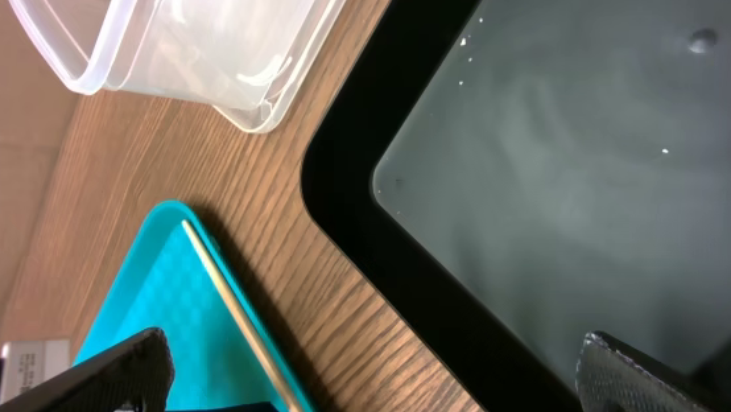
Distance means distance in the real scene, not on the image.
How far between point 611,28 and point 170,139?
303 mm

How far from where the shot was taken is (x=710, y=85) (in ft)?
0.46

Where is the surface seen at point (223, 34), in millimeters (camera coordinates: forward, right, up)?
(292, -97, 118)

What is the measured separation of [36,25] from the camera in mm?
216

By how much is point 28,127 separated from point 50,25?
28.3cm

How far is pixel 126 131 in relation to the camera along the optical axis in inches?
14.95

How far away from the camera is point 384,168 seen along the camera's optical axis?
214 mm

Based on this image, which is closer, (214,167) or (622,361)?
(622,361)

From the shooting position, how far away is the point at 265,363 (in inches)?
9.77

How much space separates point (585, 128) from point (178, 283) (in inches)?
11.12

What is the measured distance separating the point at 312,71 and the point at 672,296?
0.667 feet

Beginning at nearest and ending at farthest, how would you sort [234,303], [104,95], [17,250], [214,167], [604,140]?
[604,140] → [234,303] → [214,167] → [104,95] → [17,250]

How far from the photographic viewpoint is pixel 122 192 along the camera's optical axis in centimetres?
38.0

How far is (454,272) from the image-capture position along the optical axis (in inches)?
7.52

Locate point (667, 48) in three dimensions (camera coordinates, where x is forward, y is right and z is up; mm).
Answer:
(146, 106, 55)

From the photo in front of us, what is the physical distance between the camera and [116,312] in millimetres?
359

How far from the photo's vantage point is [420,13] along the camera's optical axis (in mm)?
174

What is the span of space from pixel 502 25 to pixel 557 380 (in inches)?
5.78

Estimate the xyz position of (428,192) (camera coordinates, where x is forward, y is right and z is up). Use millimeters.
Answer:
(200, 29, 7)

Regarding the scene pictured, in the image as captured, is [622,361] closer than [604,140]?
Yes

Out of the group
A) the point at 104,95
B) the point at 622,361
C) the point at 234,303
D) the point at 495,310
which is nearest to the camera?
the point at 622,361

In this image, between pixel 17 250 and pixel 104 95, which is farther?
pixel 17 250

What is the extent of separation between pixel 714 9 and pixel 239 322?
0.878ft
